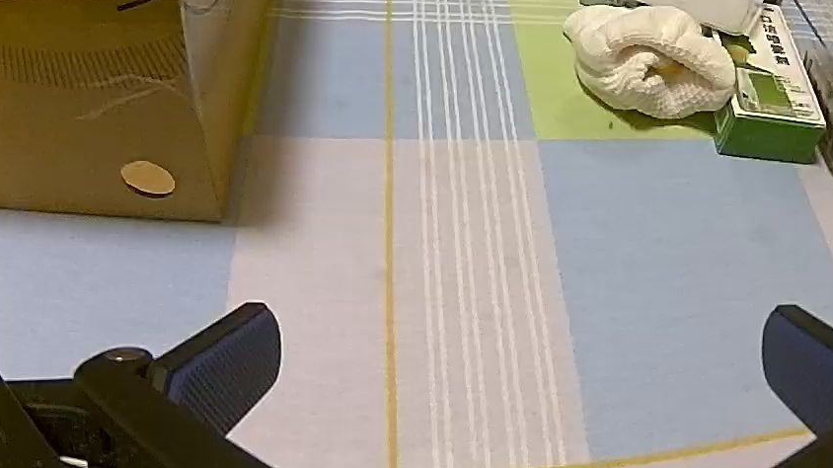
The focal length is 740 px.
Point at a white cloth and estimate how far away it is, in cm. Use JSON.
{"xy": [648, 59], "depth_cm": 39.2}
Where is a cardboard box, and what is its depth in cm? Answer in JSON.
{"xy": [29, 20], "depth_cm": 21.8}
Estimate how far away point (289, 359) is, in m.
0.28
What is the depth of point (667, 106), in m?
0.41
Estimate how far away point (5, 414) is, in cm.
6.8
